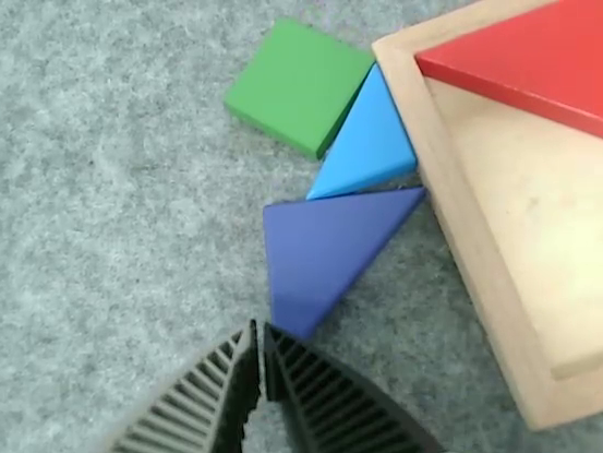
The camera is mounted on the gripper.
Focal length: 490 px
Operator: Which way across the photo must the red triangle at pixel (575, 62) be dragged so that it reaches the light blue triangle at pixel (372, 152)? Answer right or left.
Robot: Left
Operator: To reach the wooden tray at pixel (549, 210), which way would the light blue triangle at pixel (372, 152) need to slide across the image, right or left?
Robot: Right
Operator: Compared to the red triangle at pixel (575, 62), does the purple triangle at pixel (323, 242) lie to the left or the right in this wrist-camera image?
Robot: Left
Operator: Look at the green square: is the red triangle at pixel (575, 62) to its left or its right in the photo?
Robot: Right
